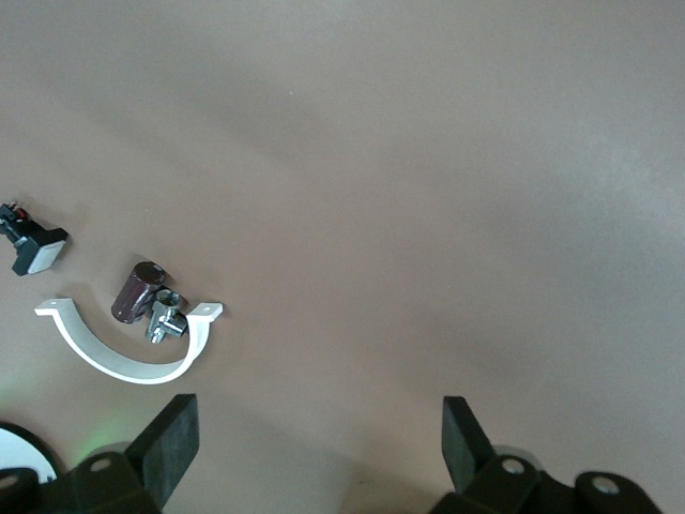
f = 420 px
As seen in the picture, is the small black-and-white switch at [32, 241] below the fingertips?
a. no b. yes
a.
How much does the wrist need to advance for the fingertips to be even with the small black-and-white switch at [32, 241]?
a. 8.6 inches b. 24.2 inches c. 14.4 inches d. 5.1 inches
a.
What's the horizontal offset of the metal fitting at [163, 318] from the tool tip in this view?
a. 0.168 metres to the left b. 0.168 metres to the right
a.
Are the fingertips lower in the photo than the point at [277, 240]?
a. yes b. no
a.
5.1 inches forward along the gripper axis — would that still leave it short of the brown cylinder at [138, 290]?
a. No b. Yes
b.
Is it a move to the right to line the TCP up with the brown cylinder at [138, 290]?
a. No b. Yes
a.
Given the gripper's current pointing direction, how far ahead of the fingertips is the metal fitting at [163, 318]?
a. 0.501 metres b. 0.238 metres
b.
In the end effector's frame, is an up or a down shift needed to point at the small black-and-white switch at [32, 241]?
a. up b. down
a.
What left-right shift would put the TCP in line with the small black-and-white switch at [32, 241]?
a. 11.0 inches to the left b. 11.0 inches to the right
a.
